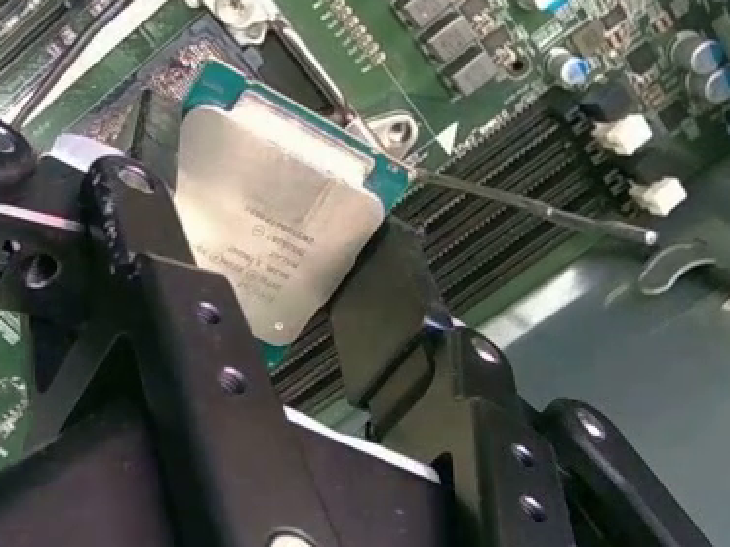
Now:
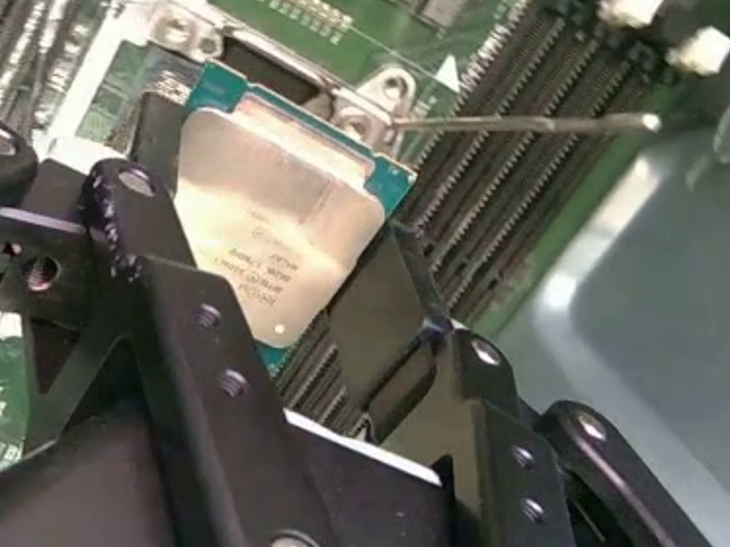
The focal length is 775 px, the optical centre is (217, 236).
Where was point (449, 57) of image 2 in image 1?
[454, 123]
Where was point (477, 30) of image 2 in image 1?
[485, 108]
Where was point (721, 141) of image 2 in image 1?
[647, 275]
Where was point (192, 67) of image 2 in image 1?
[231, 45]
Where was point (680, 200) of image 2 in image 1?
[594, 313]
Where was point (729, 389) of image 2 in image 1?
hidden
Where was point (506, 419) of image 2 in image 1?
on the gripper
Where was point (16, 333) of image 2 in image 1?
out of view
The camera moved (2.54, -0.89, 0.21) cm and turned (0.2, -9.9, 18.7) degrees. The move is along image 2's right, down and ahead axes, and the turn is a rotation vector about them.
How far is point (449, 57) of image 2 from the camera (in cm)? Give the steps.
Same point in image 1: (454, 123)
Lens distortion: small
With the camera's turn undone = (454, 123) rotated by (-0.2, 9.9, -18.7) degrees = (554, 21)
Shift in x = 554 - 449 = 105 px
Pixels from centre = 554 - 217 = 337 px
Depth = (focal length * move right - pixels from centre * move ahead) / shift = (775 * 2.54 - 337 * 0.21) / 105 = (1968.5 - 70.77) / 105 = 1897.73 / 105 = 18.1 cm
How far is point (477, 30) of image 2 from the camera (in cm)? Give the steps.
Same point in image 1: (485, 108)
Lens distortion: small
With the camera's turn undone = (485, 108) rotated by (-0.2, 9.9, -18.7) degrees = (582, -6)
Shift in x = 582 - 477 = 105 px
Pixels from centre = 582 - 217 = 365 px
Depth = (focal length * move right - pixels from centre * move ahead) / shift = (775 * 2.54 - 365 * 0.21) / 105 = (1968.5 - 76.65) / 105 = 1891.85 / 105 = 18.0 cm
